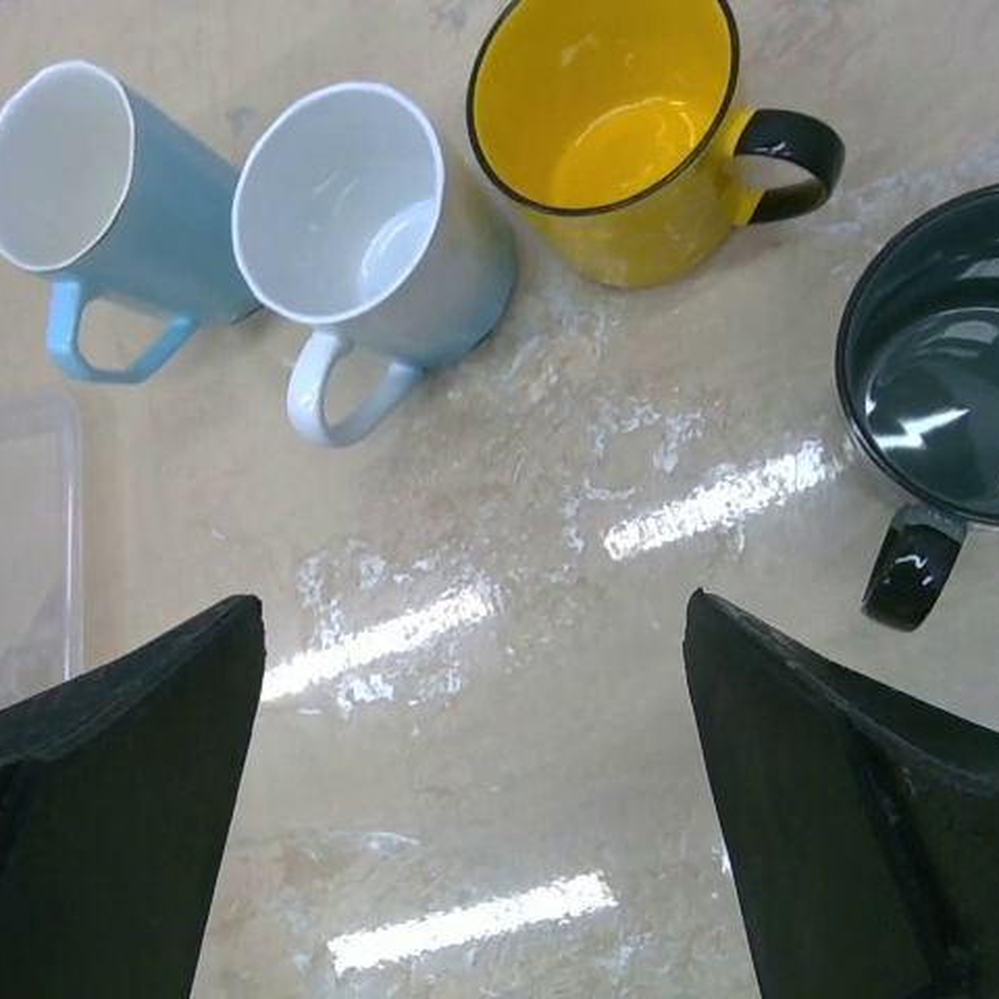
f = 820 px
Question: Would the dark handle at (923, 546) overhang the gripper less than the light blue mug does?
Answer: Yes.

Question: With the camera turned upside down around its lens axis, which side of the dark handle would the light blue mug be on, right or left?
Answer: Right.

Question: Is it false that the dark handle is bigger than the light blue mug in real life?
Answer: Yes.

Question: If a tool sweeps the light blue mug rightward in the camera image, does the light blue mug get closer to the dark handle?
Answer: Yes.

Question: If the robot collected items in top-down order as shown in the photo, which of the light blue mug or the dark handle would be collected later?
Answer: The dark handle.

